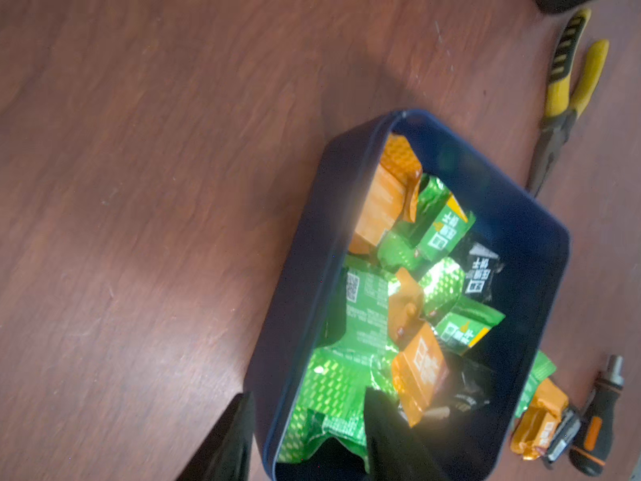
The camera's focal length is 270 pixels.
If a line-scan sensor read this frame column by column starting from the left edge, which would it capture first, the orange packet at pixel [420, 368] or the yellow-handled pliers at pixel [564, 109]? the orange packet
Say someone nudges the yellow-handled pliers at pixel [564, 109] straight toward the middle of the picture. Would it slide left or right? left
